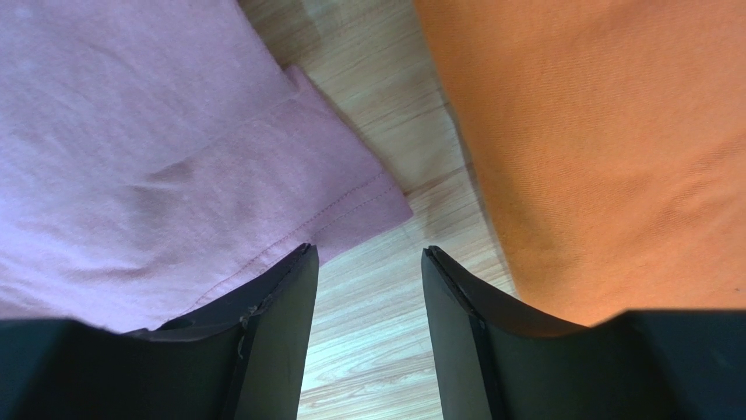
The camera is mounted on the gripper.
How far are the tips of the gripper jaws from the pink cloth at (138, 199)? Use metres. about 0.085 m
